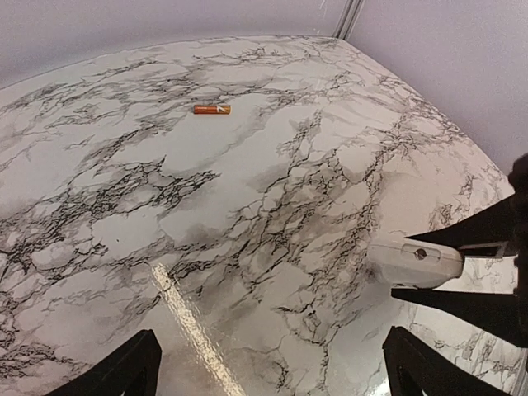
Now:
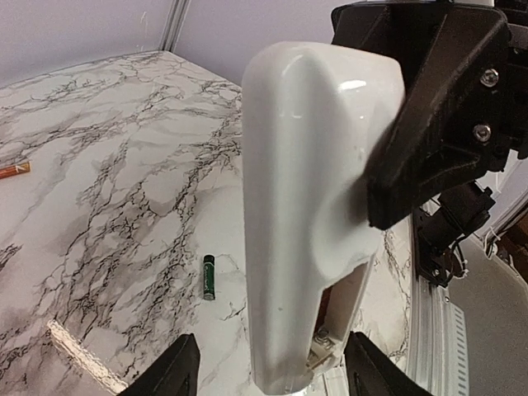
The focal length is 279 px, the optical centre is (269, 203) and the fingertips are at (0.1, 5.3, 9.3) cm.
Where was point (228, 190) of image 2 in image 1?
[407, 177]
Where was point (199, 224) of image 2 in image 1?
[383, 199]
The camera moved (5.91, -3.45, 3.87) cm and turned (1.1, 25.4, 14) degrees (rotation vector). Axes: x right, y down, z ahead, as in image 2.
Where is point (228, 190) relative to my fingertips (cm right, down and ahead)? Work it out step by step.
In image 1: (407, 177)
Lens distortion: too large to triangulate
Depth by eye ≈ 33.8 cm
Right of the camera = (x - centre x) * depth / focal length = (228 - 269) * 33.8 / 279 = -5.0 cm
Down from the camera = (y - centre y) * depth / focal length = (190 - 203) * 33.8 / 279 = -1.6 cm
From the fingertips = (right, down, depth) - fingertips = (-5.0, -1.6, 33.8) - (0.1, 5.3, 9.3) = (-5.1, -6.9, 24.5) cm
Is that point where the fingertips would close? no
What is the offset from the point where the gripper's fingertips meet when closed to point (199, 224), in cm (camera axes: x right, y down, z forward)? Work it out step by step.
In image 1: (383, 199)
Lens distortion: too large to triangulate
Depth by eye ≈ 28.2 cm
Right of the camera = (x - centre x) * depth / focal length = (199 - 269) * 28.2 / 279 = -7.1 cm
Down from the camera = (y - centre y) * depth / focal length = (224 - 203) * 28.2 / 279 = 2.1 cm
From the fingertips = (right, down, depth) - fingertips = (-7.1, 2.1, 28.2) - (0.1, 5.3, 9.3) = (-7.2, -3.2, 18.9) cm
Is that point where the fingertips would close? no
